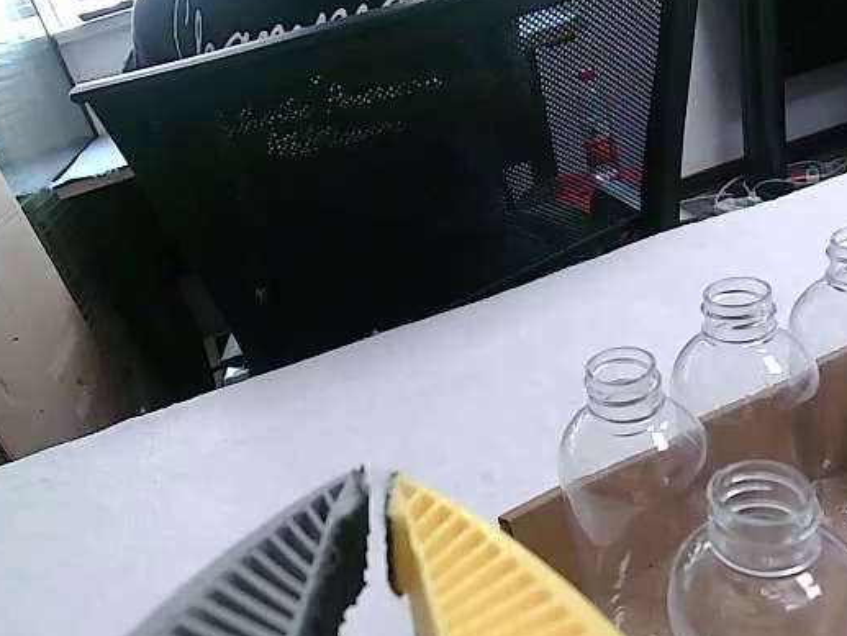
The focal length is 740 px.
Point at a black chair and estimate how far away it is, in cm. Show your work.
Pixel: (392, 153)
Endpoints: (170, 228), (686, 84)
Apparent span = sqrt((686 - 170)^2 + (228 - 84)^2) = 536 px
Physical span: about 49.8 cm
Depth = focal length * physical span / apparent span = 740 * 49.8 / 536 = 68.8 cm
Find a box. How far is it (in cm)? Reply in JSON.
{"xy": [557, 513], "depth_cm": 26.7}
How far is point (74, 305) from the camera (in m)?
1.812
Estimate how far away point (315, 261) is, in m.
0.720
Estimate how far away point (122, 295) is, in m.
2.158
